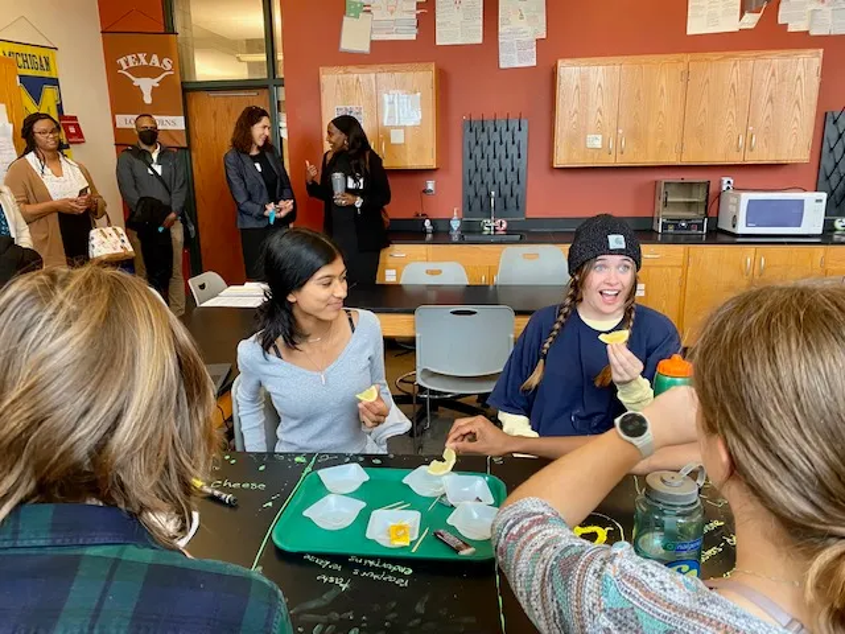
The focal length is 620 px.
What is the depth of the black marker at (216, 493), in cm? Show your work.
Edges: (192, 483), (236, 505)
Real span parallel to the image plane ≈ 10.6 cm
Span in the image = √((236 - 192)² + (505 - 483)²) = 49 px
Depth = focal length · real span / span in the image = 620 · 10.6 / 49 = 134.1 cm
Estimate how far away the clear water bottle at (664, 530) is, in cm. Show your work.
Edges: (669, 471), (670, 568)
Real span parallel to the image plane ≈ 16.9 cm
Span in the image = √((670 - 669)² + (568 - 471)²) = 97 px
Depth = focal length · real span / span in the image = 620 · 16.9 / 97 = 108.0 cm
